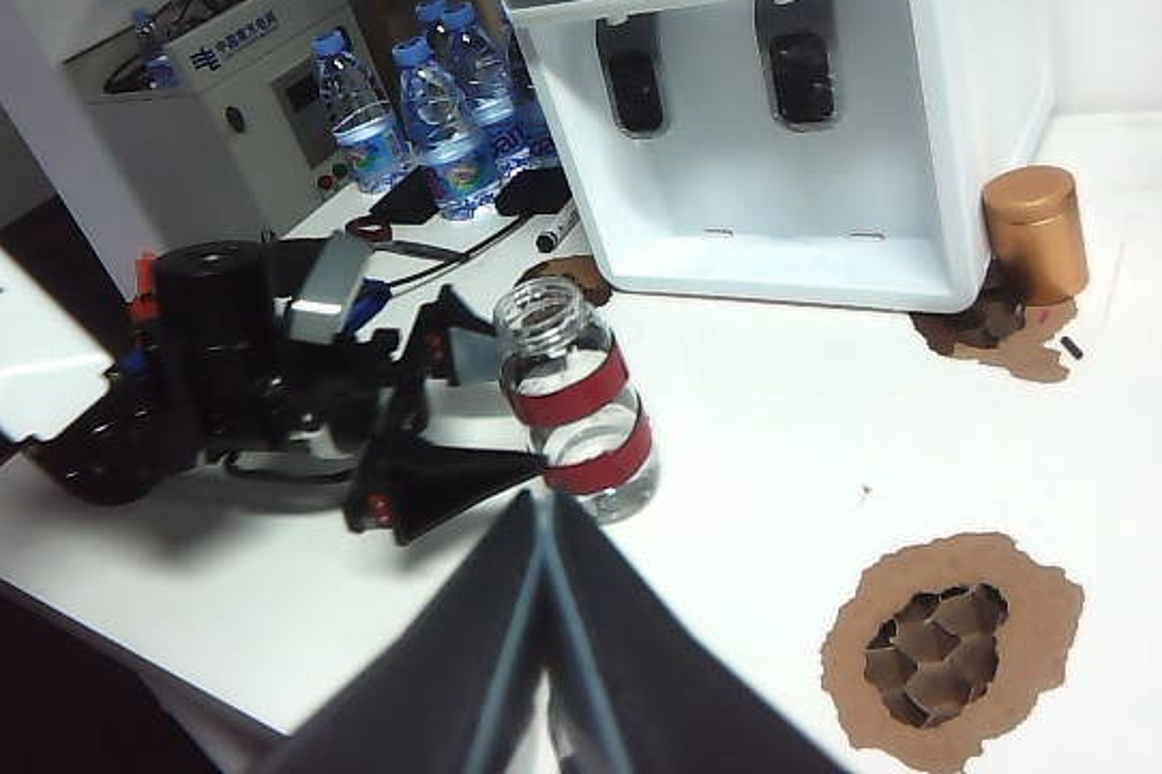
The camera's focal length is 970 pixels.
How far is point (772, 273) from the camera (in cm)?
62.1
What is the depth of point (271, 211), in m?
2.148
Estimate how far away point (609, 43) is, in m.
0.575
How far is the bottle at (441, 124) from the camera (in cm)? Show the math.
True span ≈ 16.1 cm
Endpoints: (406, 40), (476, 209)
Span in pixels = √((476 - 406)² + (209 - 40)²) = 183 px
Depth = focal length · true span / span in pixels = 970 · 16.1 / 183 = 85.3 cm
